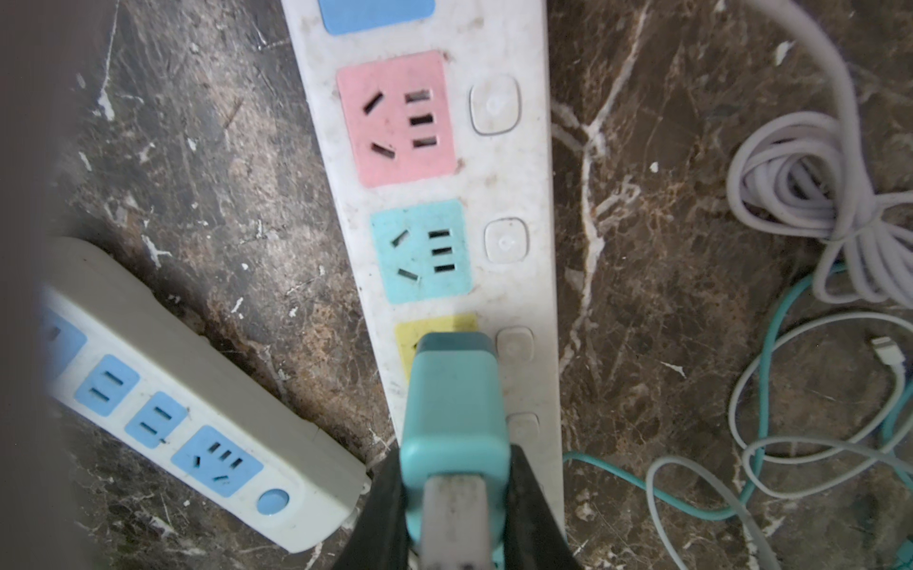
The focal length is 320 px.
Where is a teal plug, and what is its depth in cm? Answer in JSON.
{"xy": [454, 430], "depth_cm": 7.5}
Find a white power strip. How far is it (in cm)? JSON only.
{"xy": [140, 375], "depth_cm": 13.9}
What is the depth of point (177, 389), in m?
0.142
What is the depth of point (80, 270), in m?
0.136
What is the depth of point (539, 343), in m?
0.132
